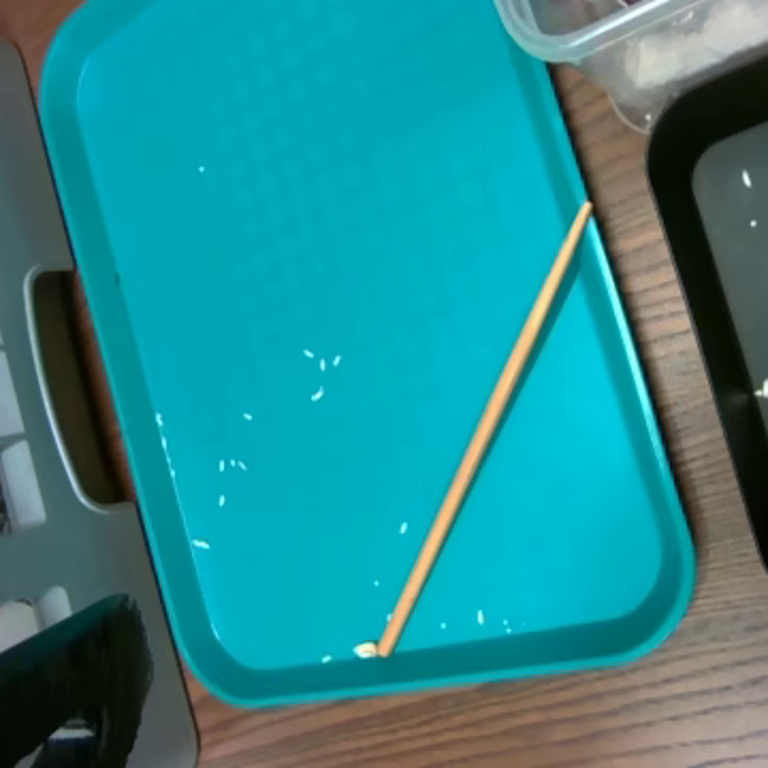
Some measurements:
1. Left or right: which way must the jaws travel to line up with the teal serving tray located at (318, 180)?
left
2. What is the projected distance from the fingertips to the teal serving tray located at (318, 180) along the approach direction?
289 mm
